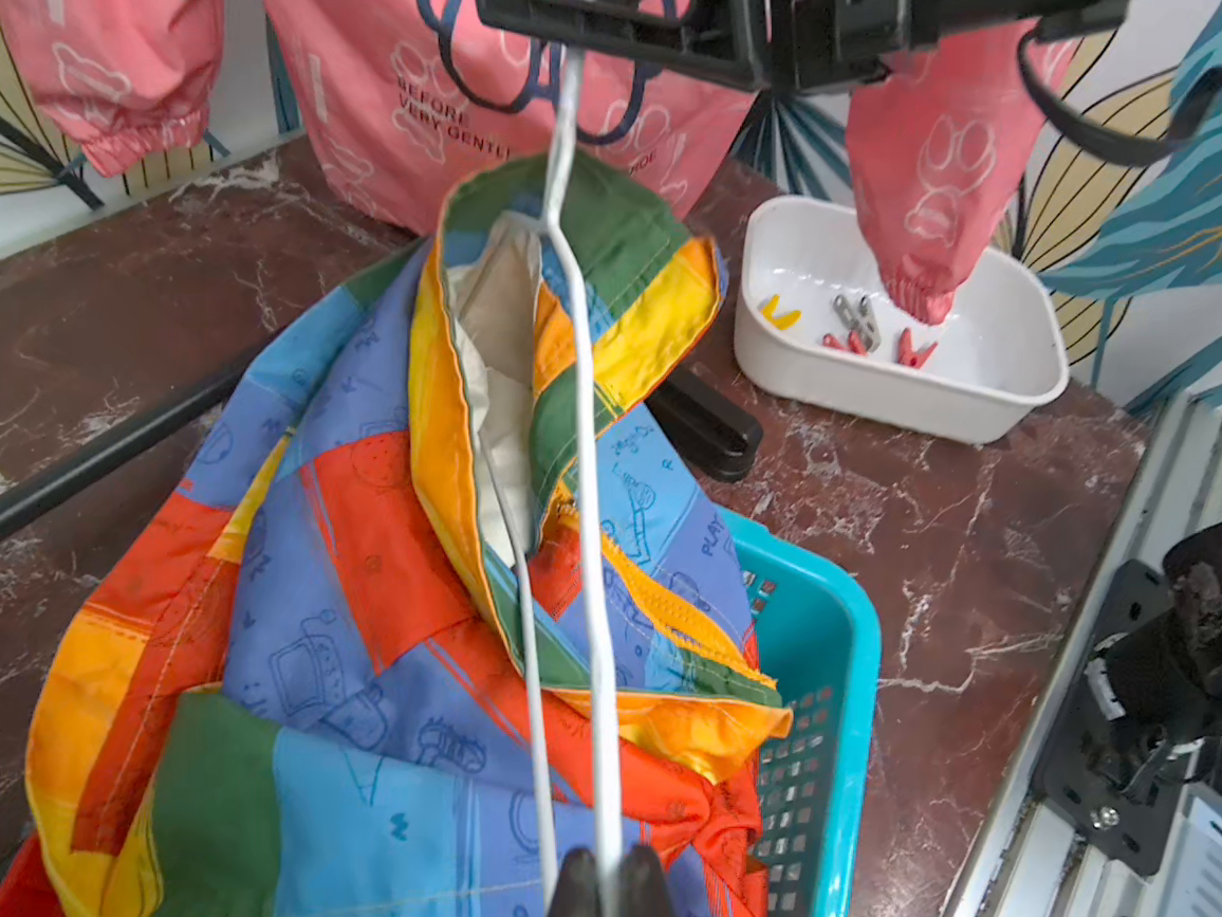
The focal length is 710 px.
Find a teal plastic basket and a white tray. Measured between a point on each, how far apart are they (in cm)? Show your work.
Teal plastic basket: at (812, 608), depth ~ 35.0 cm
White tray: at (987, 344), depth ~ 59.8 cm
Offset in the image plane ~ 27.3 cm
Depth offset = 59.8 - 35.0 = 24.8 cm
Straight-line distance = sqrt(offset in the image plane**2 + depth offset**2) = sqrt(27.3**2 + 24.8**2) = 36.9 cm
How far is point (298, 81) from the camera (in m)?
0.381
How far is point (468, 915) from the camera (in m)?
0.192
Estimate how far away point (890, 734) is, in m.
0.419
